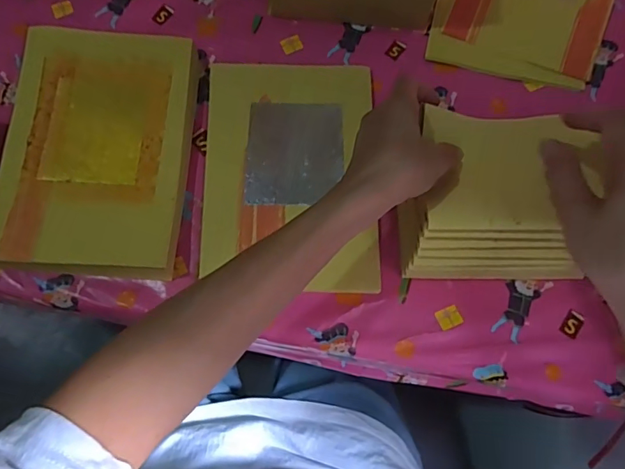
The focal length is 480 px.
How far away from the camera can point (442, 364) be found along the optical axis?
0.42 metres

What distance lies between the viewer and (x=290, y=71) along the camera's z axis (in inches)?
18.95

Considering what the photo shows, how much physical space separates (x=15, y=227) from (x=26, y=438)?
239 millimetres

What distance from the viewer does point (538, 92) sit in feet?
1.59

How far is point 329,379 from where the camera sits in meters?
0.56

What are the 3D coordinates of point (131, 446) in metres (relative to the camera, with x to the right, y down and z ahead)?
(-0.095, 0.111, 0.248)

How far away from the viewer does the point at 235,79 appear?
47.0cm

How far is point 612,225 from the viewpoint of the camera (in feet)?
0.94

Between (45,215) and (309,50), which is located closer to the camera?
(45,215)

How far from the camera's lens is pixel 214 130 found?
45.3 centimetres

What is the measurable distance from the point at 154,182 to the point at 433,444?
2.673 feet

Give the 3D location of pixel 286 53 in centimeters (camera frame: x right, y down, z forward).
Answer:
(-2.7, -18.6, 48.9)

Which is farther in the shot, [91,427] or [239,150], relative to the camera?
[239,150]

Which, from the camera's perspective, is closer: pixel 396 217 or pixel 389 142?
pixel 389 142

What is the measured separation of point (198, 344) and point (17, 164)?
0.28 m

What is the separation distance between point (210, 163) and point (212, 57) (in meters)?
0.12

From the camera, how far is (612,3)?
0.52m

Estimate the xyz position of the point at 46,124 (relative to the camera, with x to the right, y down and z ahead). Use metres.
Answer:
(-0.247, -0.101, 0.433)

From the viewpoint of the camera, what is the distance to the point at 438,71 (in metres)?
0.49

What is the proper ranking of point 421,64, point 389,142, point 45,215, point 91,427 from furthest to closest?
point 421,64 → point 45,215 → point 389,142 → point 91,427

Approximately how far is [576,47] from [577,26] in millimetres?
26

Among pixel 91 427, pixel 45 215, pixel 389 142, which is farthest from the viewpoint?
pixel 45 215

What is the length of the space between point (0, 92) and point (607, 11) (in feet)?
2.06
